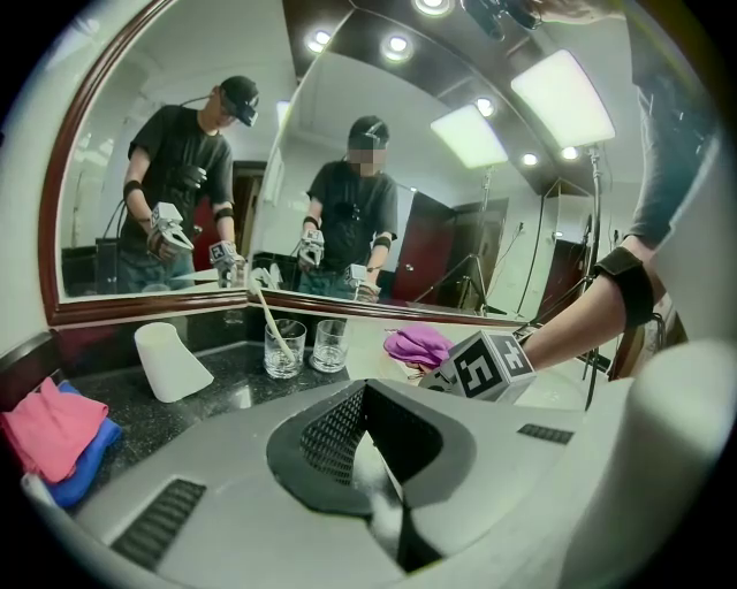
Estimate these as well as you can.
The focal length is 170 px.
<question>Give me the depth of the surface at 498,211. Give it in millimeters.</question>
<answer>1431mm</answer>
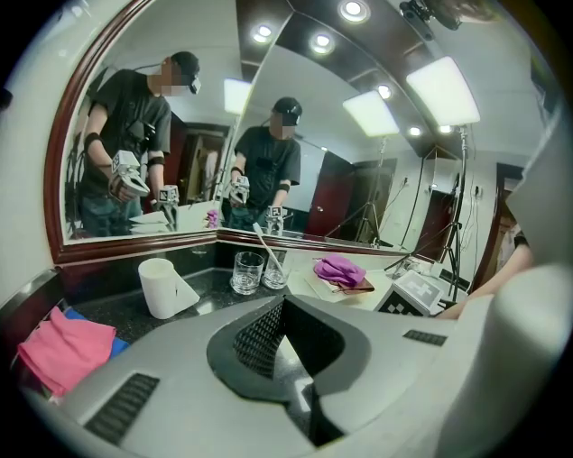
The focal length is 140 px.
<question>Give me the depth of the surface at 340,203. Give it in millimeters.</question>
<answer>2132mm</answer>
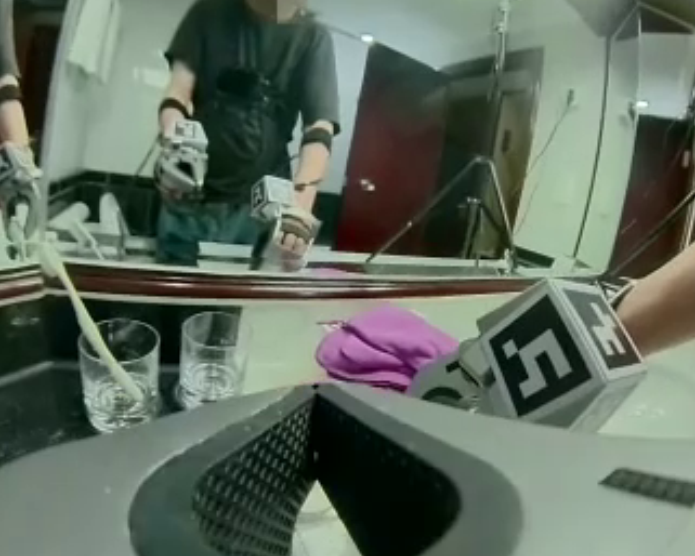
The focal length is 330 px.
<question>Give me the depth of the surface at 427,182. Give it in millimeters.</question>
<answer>2172mm</answer>
